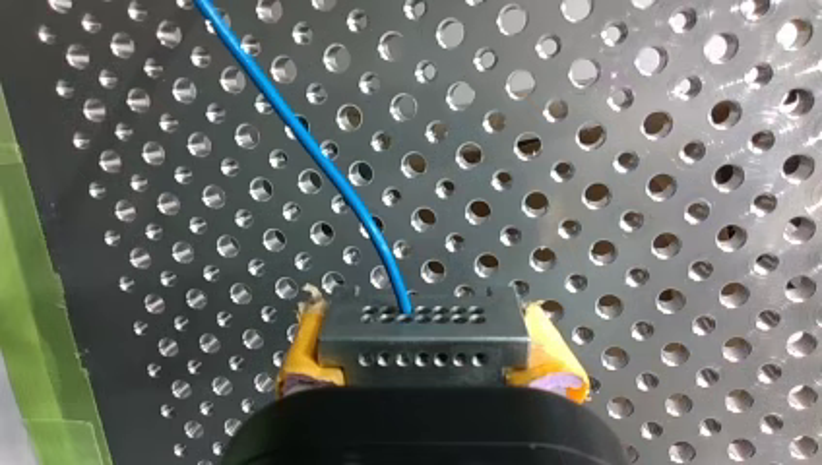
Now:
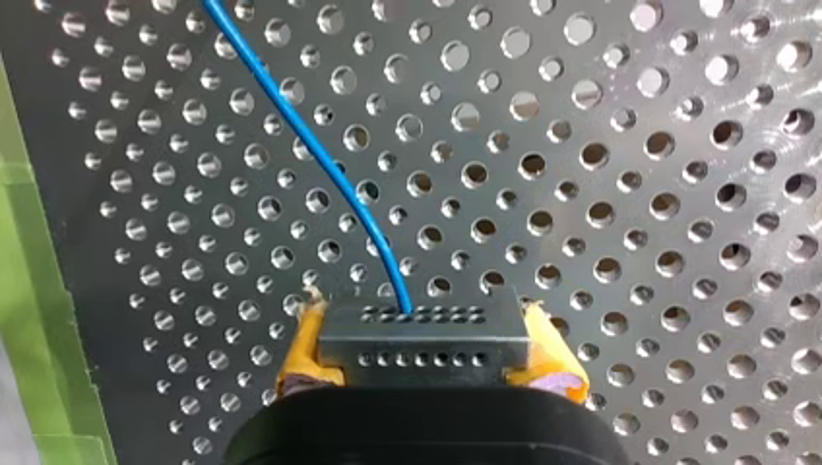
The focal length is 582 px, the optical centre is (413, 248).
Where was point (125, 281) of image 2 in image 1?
[114, 264]
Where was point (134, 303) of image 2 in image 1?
[124, 285]
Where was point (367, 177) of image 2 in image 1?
[360, 158]
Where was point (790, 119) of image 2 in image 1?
[789, 98]
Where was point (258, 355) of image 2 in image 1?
[250, 339]
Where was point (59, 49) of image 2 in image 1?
[45, 26]
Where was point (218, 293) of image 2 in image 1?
[208, 276]
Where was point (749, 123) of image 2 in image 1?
[747, 102]
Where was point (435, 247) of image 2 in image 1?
[428, 229]
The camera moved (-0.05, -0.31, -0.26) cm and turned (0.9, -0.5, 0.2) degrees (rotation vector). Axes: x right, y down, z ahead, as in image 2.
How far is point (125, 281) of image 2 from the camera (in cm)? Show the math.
Match in image 1: (114, 264)
Lens distortion: small
Corrected for the turn = (114, 264) rotated by (-0.9, 0.5, -0.2) degrees = (120, 274)
Parallax in y = 274 - 281 = -7 px, too small to triangulate
Depth by eye ≈ 24.7 cm
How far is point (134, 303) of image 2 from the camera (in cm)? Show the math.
Match in image 1: (124, 285)
Lens distortion: small
Corrected for the turn = (124, 285) rotated by (-0.9, 0.5, -0.2) degrees = (130, 295)
Parallax in y = 295 - 303 = -8 px, too small to triangulate
Depth by eye ≈ 24.9 cm
